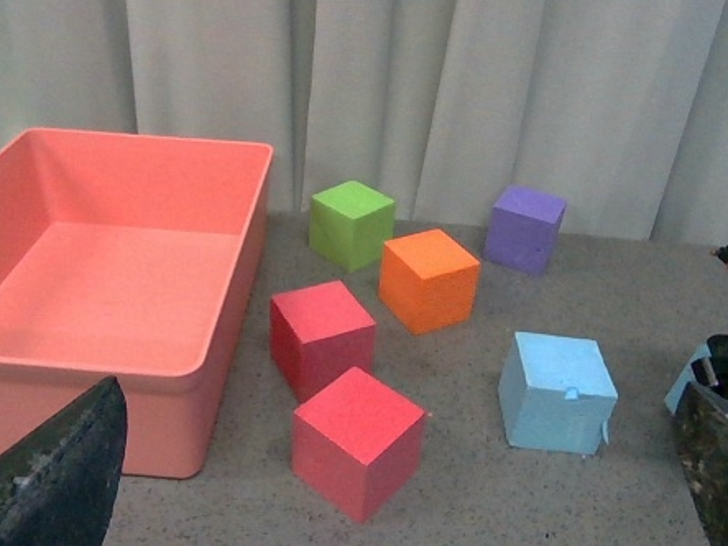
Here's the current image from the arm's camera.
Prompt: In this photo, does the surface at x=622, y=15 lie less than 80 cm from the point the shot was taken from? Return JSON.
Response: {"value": true}

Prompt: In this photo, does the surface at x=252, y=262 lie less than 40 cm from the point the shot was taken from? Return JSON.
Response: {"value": false}

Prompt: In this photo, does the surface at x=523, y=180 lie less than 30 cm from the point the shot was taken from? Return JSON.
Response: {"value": false}

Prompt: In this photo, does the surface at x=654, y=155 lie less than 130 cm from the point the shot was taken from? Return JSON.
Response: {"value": true}

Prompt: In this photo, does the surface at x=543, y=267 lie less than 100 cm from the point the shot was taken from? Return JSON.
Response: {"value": true}

